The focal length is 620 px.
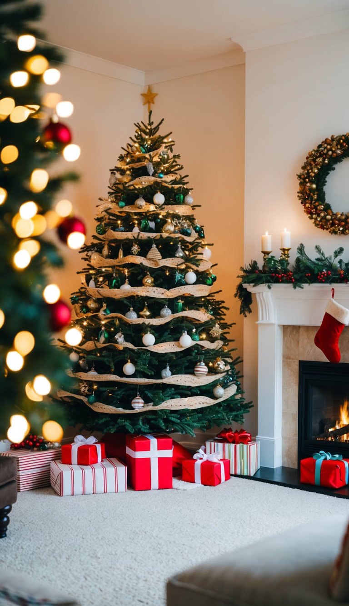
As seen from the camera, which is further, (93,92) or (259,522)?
(93,92)

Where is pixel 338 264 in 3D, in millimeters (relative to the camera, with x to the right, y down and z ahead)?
(1105, -261, 4184)

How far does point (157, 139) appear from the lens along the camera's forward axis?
4.47m

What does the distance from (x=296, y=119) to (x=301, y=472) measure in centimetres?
244

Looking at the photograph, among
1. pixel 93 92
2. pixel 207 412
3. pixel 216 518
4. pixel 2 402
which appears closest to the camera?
pixel 2 402

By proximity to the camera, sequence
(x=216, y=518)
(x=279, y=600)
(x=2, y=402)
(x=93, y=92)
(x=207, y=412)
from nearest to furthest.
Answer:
(x=279, y=600) → (x=2, y=402) → (x=216, y=518) → (x=207, y=412) → (x=93, y=92)

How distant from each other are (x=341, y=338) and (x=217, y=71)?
2.44m

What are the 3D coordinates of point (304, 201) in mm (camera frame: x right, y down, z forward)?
(892, -697, 4262)

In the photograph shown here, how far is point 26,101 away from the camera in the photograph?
5.78 ft

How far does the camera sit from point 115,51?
196 inches

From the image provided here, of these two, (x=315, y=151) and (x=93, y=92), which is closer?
(x=315, y=151)

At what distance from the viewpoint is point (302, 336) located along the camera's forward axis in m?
4.45

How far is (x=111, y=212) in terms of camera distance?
171 inches

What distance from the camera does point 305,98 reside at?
437 cm

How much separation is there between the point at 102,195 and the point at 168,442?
7.51 feet

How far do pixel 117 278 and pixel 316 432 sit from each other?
1799 millimetres

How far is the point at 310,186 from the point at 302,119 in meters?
0.53

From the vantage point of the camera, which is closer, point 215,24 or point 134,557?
point 134,557

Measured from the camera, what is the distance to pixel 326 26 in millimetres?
4234

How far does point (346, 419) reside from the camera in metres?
4.38

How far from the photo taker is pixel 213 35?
462 centimetres

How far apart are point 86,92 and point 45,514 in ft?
11.0

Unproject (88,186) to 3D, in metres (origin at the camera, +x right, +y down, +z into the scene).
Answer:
(-0.71, -0.97, 5.15)
